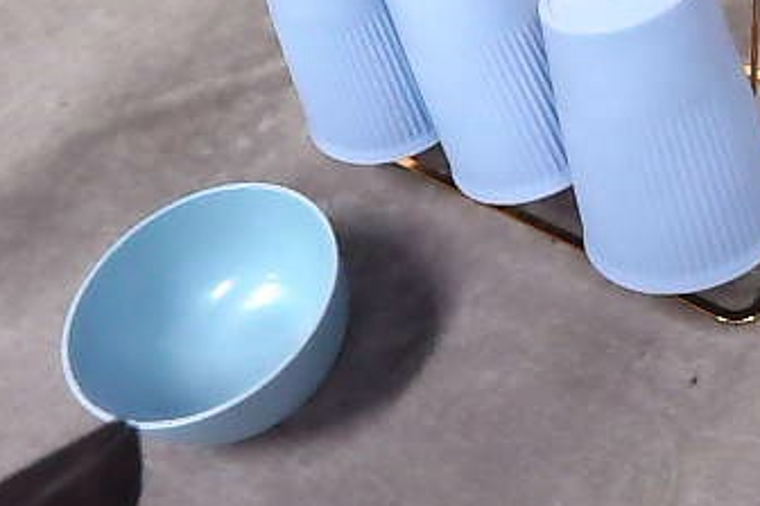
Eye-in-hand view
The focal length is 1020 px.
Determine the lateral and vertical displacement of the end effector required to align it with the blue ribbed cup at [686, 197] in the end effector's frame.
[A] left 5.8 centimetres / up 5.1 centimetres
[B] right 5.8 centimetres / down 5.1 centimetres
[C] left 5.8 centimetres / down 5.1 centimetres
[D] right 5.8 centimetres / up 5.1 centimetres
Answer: B
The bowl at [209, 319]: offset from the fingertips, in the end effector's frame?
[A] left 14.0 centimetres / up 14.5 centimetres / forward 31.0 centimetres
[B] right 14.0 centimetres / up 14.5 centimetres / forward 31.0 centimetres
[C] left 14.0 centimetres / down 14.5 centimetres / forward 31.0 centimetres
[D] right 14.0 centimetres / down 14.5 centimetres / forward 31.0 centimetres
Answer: C
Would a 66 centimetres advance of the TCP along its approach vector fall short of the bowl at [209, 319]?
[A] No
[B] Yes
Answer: A
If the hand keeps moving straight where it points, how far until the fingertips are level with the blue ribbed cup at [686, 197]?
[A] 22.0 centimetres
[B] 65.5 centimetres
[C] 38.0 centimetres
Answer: A
